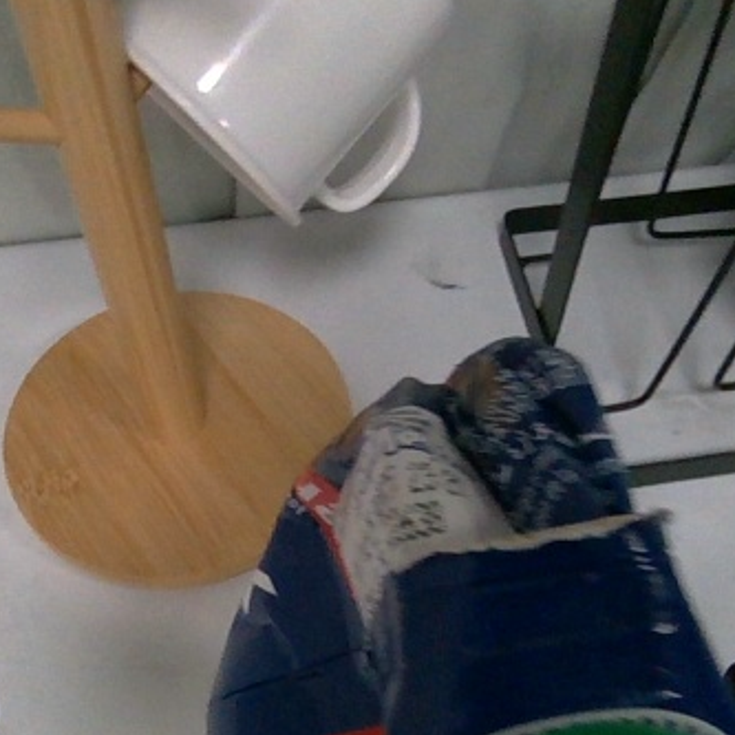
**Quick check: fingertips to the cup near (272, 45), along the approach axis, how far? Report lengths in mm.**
Approximately 145 millimetres

